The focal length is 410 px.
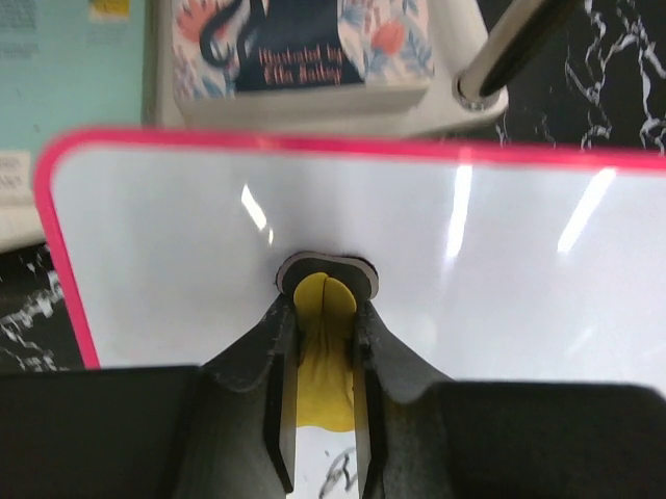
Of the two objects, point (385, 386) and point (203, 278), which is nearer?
point (385, 386)

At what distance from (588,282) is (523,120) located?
219 mm

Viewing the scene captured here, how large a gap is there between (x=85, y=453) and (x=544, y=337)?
16.6 cm

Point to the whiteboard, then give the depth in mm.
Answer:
(489, 260), 143 mm

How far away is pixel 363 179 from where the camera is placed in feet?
0.41

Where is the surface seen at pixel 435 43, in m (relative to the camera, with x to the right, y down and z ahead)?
(0.064, -0.133, 0.254)

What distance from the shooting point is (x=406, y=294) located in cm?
14.8

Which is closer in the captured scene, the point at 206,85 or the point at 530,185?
the point at 530,185

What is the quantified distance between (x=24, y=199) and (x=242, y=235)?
155 mm

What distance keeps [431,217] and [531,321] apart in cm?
6.2

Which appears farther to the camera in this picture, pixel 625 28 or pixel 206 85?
pixel 625 28

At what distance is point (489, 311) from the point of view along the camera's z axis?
15.2 cm

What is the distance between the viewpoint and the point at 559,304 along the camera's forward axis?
152mm

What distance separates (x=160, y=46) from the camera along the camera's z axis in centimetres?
23.0

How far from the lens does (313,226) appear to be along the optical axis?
135mm

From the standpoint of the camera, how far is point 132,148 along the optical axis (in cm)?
12.4

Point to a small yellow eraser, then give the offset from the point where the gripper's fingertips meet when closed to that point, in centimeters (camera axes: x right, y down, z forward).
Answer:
[326,301], offset (-0.1, -0.4, -2.4)

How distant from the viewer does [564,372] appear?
17.1 centimetres

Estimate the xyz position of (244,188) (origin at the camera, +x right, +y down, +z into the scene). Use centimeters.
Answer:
(-2.9, -2.0, 12.8)
